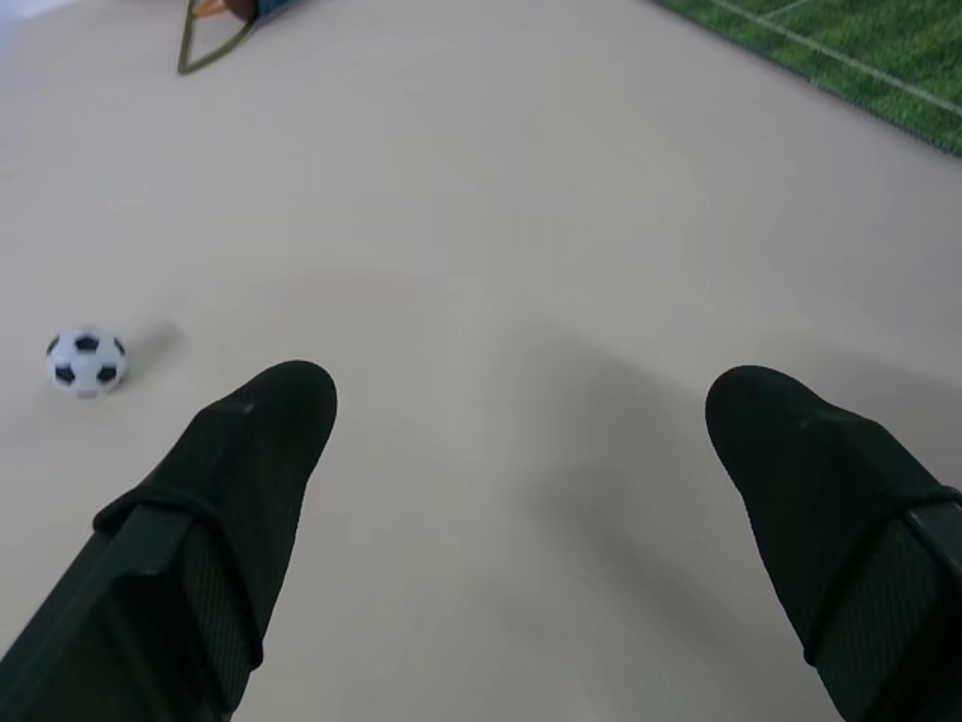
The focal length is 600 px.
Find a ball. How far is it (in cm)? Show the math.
Location: (84, 357)
Edges: (47, 362), (127, 362)
Span in the image = 127 - 47 = 80 px
Physical span ≈ 2.7 cm
Distance = focal length * physical span / span in the image = 600 * 2.7 / 80 = 20.2 cm
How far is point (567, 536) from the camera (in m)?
0.104
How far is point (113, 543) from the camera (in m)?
0.060
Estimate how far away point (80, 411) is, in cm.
18.3
